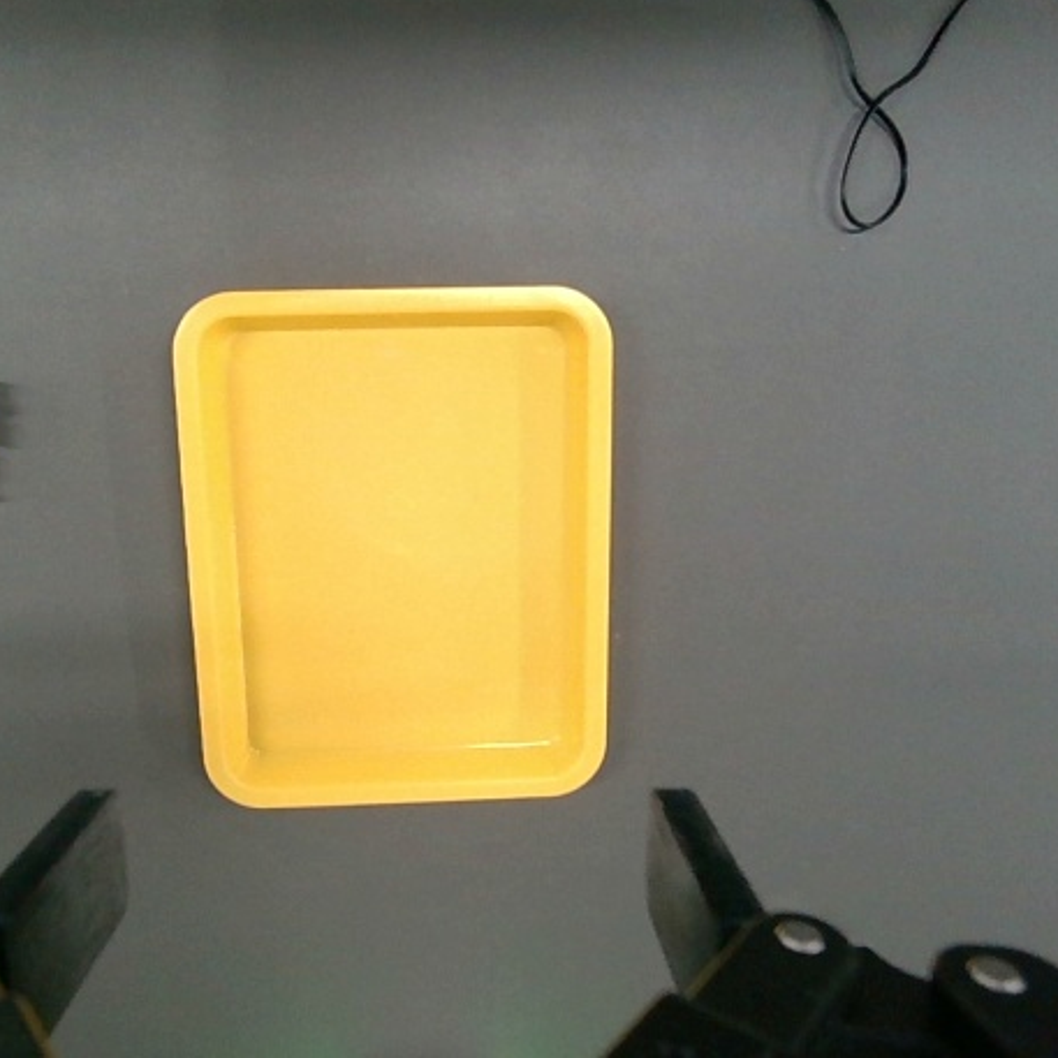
the yellow tray at (397, 547) physical width: 26.6 cm
the yellow tray at (397, 547) z distance from camera: 59.0 cm
